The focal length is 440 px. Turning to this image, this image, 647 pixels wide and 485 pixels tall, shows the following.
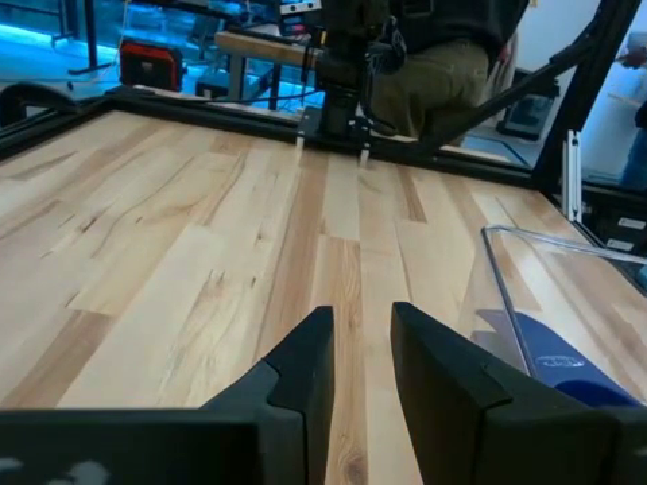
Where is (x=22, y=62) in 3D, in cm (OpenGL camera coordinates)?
(-259.3, 154.8, -371.7)

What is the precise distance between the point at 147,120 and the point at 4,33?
4673 millimetres

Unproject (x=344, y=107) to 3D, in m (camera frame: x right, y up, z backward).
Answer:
(0.034, 0.219, -0.707)

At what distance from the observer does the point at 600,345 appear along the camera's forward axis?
1.244ft

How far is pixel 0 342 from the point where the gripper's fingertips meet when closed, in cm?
26.7

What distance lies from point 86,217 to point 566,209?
0.649 meters

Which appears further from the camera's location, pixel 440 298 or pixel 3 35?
pixel 3 35

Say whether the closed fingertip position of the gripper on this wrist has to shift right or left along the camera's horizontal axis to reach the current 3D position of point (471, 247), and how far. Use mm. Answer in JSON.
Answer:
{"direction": "right", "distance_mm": 162}

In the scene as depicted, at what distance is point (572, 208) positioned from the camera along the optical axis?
659 mm

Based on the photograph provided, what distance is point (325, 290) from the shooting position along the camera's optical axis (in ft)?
1.249

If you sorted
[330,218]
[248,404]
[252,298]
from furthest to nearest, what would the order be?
[330,218]
[252,298]
[248,404]

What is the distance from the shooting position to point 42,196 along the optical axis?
16.85 inches

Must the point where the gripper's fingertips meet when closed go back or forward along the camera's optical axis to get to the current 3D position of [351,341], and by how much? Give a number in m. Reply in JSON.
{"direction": "forward", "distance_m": 0.219}

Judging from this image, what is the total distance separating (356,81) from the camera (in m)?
0.677

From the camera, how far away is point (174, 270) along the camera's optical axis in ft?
1.202

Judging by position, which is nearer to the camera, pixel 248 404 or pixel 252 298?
pixel 248 404

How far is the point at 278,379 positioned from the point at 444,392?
1.07 inches

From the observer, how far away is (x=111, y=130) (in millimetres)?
624

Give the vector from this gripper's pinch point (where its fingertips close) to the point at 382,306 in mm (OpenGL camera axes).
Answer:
(41, -35, -267)

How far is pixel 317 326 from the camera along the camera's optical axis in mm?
90

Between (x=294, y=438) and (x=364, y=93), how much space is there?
0.699 metres

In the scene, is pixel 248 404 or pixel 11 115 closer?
pixel 248 404

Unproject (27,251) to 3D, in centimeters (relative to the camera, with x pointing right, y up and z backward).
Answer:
(-24.0, -0.7, -35.0)

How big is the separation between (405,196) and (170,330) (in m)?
0.400

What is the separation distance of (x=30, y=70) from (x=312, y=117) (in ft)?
12.632

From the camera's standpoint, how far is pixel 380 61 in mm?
672

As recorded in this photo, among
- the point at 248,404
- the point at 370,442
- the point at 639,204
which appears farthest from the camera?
the point at 639,204
